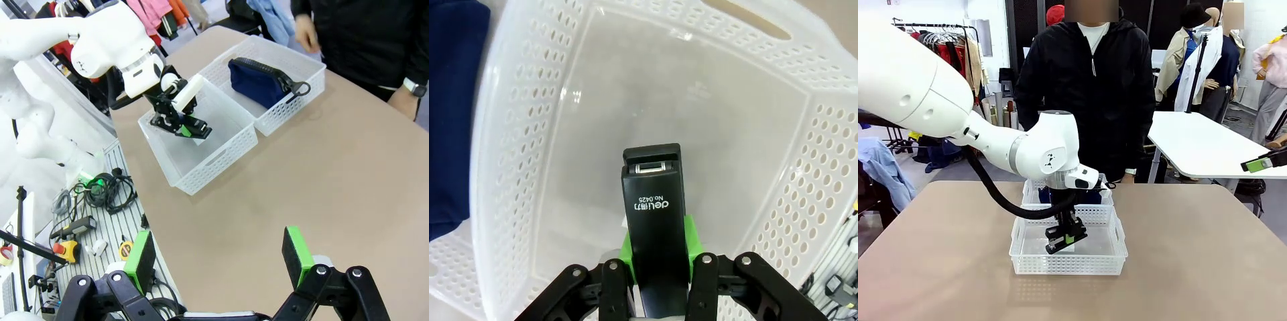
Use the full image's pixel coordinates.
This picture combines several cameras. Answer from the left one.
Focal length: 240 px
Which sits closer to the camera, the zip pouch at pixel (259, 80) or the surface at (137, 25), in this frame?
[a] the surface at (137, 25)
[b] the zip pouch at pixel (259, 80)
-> a
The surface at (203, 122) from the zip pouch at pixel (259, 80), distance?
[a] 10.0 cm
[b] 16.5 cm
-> b
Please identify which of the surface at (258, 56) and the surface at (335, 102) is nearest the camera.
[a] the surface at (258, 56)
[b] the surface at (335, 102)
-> b
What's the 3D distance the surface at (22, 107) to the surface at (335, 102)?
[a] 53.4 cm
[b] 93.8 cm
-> b
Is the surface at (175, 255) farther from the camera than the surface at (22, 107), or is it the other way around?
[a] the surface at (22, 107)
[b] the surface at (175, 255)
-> a
